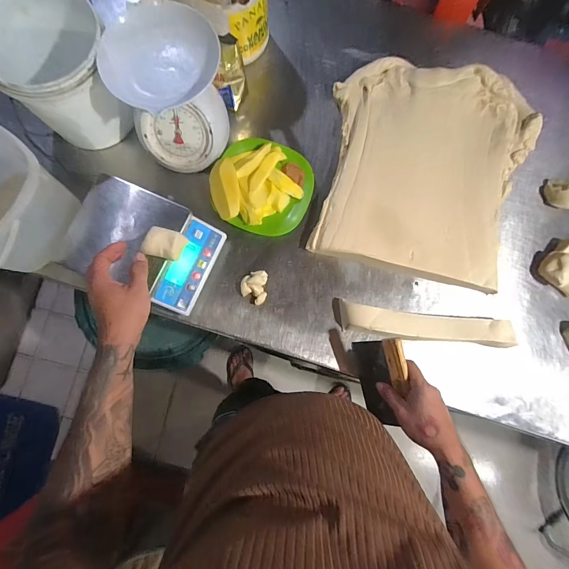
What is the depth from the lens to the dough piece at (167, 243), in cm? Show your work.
Edge pixels: (143, 239), (184, 248)
True span across the line of sight ~ 6.8 cm
Span in pixels = sqrt((184 - 143)**2 + (248 - 239)**2) = 42 px
Focal length ~ 320 px
Distance = focal length * true span / span in pixels = 320 * 6.8 / 42 = 51.8 cm
